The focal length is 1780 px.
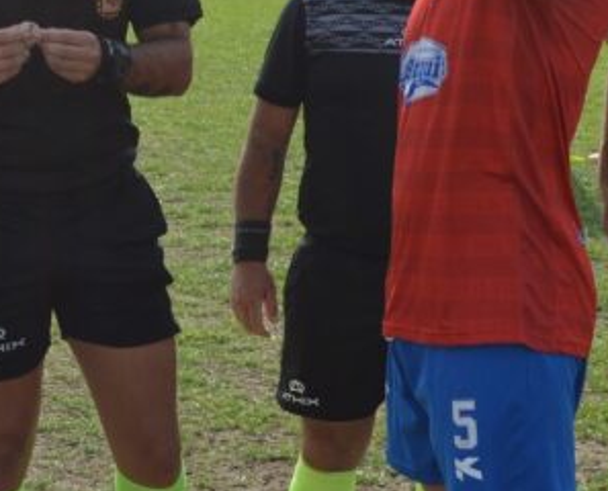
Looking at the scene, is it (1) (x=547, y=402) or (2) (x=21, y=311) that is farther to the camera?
(2) (x=21, y=311)

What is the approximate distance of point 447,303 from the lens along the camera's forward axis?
3532 millimetres

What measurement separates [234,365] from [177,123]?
726 centimetres

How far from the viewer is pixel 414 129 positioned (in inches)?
142

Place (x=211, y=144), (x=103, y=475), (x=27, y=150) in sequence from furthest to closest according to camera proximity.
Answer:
1. (x=211, y=144)
2. (x=103, y=475)
3. (x=27, y=150)

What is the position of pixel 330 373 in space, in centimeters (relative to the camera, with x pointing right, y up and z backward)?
(7, -34, -471)

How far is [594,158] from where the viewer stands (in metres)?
12.8

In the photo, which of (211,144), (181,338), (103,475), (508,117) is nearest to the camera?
(508,117)

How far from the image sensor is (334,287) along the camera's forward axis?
4.65 m

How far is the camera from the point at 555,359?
3.55m

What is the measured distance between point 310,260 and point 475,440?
1.28 m

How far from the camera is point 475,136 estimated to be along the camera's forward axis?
11.5 feet

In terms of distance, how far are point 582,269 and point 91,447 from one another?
3.30 m

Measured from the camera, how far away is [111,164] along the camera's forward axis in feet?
14.2

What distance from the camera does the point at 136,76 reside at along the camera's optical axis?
4252mm

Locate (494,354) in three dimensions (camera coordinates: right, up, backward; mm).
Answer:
(373, -215, -3509)

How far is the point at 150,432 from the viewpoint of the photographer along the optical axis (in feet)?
14.4

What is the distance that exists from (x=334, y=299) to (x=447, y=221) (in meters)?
1.17

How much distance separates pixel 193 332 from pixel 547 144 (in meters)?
4.83

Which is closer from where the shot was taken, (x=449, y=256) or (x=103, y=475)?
(x=449, y=256)

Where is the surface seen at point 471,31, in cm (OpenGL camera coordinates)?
(33, 42, -349)

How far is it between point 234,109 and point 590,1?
12395mm

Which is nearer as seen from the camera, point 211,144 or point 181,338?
point 181,338
